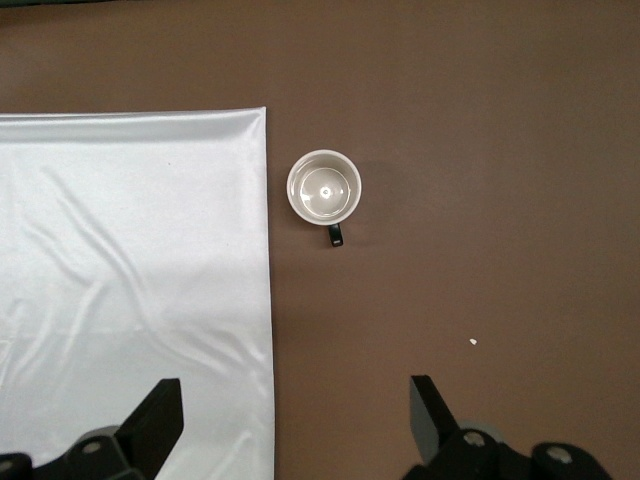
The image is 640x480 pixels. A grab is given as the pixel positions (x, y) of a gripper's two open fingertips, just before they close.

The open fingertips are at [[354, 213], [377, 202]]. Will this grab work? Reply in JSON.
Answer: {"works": false, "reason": "finger_hits_object"}

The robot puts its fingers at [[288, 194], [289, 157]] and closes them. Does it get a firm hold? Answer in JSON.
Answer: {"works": false, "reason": "finger_hits_object"}

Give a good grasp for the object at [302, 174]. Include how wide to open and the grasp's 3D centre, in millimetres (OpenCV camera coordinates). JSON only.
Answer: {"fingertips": [[318, 136], [333, 175]], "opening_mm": 57, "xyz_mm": [5, -115, 523]}

